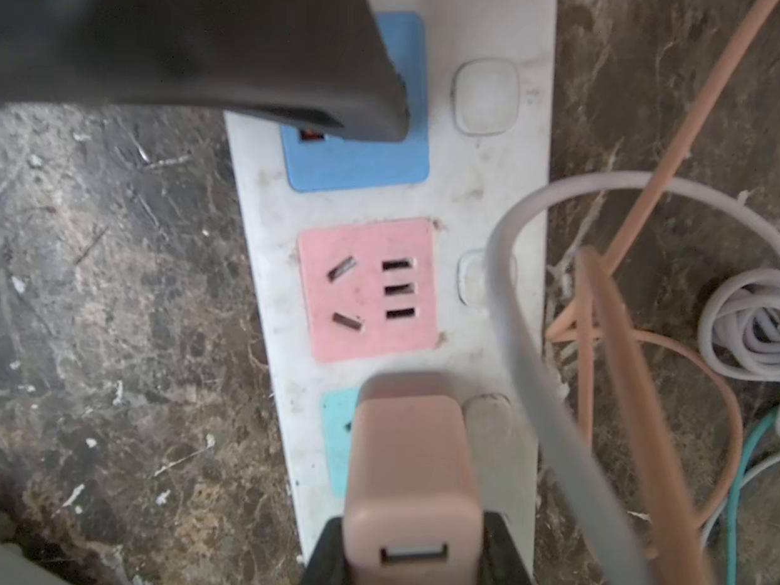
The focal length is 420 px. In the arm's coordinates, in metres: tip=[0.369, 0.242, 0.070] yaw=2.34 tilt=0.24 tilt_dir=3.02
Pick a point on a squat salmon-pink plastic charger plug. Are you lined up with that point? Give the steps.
Squat salmon-pink plastic charger plug: at (410, 466)
Where the gripper would land: (410, 538)
Error right in the picture ≈ -0.001 m
Error up in the picture ≈ 0.022 m
Picture right, in the arm's axes = (cos(yaw), sin(yaw)) = (cos(2.34), sin(2.34)) = (-0.696, 0.718)
Picture up, in the arm's axes = (-sin(yaw), cos(yaw)) = (-0.718, -0.696)
Move = error right × picture right + error up × picture up = -0.001 × (-0.696, 0.718) + 0.022 × (-0.718, -0.696) = (-0.015, -0.016) m
Goal = tip + move = (0.369, 0.242) + (-0.015, -0.016) = (0.354, 0.226) m
Distance to move = √((-0.015)² + (-0.016)²) = 0.022 m
Lined up (within 0.02 m)? 0.022 ≥ 0.02, so no
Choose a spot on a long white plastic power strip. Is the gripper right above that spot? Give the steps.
Long white plastic power strip: at (497, 198)
Where the gripper would land: (410, 538)
Error right in the picture ≈ 0.029 m
Error up in the picture ≈ 0.066 m
Picture right, in the arm's axes = (cos(yaw), sin(yaw)) = (cos(2.34), sin(2.34)) = (-0.696, 0.718)
Picture up, in the arm's axes = (-sin(yaw), cos(yaw)) = (-0.718, -0.696)
Move = error right × picture right + error up × picture up = 0.029 × (-0.696, 0.718) + 0.066 × (-0.718, -0.696) = (-0.068, -0.025) m
Goal = tip + move = (0.369, 0.242) + (-0.068, -0.025) = (0.301, 0.217) m
Distance to move = √((-0.068)² + (-0.025)²) = 0.072 m
Lined up (within 0.02 m)? 0.072 ≥ 0.02, so no
